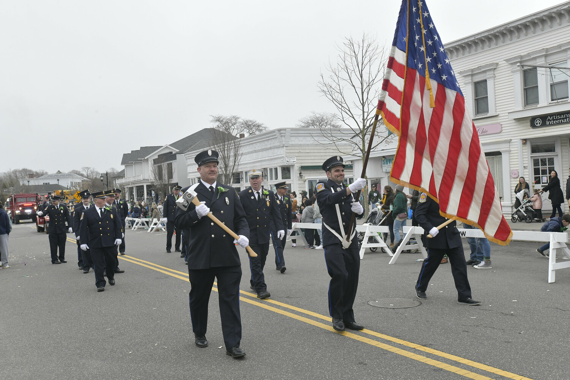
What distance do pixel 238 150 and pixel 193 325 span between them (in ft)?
114

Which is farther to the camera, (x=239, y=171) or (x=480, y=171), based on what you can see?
(x=239, y=171)

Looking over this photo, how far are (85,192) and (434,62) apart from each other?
956 cm

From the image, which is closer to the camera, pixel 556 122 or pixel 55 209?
pixel 55 209

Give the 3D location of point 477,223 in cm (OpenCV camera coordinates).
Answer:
(240, 42, 610)

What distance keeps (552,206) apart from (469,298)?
12505 mm

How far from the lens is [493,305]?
264 inches

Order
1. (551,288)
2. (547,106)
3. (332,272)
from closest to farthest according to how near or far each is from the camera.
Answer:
1. (332,272)
2. (551,288)
3. (547,106)

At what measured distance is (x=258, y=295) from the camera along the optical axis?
7.94m

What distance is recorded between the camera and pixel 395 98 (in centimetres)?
594

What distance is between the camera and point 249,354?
16.6ft

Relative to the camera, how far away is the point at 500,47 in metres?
20.9

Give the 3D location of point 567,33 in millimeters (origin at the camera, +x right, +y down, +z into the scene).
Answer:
(10702, -5946, 18500)

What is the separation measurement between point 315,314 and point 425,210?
223 cm

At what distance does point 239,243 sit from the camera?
5191 mm

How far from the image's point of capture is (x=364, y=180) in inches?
203

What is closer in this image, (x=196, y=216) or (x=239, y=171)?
(x=196, y=216)

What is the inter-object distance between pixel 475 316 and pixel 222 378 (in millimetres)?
3442

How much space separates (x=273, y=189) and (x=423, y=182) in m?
28.2

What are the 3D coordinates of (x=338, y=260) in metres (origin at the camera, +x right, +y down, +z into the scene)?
(0.63, 0.83, 5.74)

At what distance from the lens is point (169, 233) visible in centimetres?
1574

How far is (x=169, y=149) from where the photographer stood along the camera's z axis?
210ft

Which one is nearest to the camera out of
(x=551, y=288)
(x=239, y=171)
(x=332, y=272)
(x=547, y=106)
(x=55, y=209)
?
(x=332, y=272)
